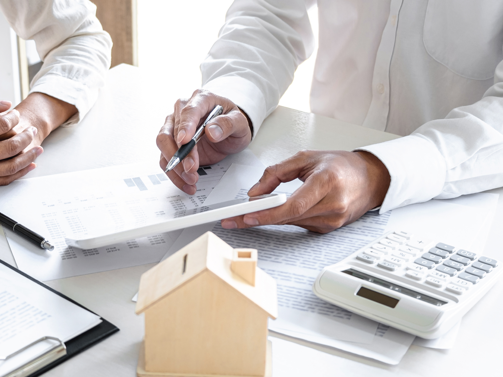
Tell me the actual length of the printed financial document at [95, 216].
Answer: Approx. 25.8 cm
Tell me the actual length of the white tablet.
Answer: Approx. 22.4 cm
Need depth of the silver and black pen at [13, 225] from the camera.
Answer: Approx. 78.8 cm
